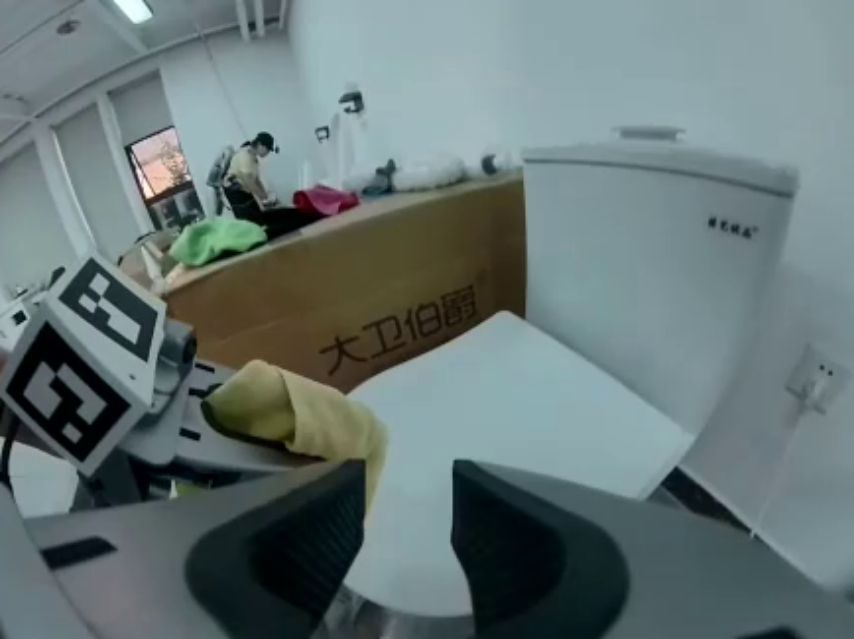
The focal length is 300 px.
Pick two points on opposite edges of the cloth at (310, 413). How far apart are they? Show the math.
True size ~ 4.9 cm
Opposite edges: (289, 451), (326, 386)
Size in the image = sqrt((326 - 289)**2 + (451 - 386)**2) = 75 px
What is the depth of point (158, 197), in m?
2.902
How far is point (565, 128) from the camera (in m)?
0.522
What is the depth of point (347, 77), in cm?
151.2
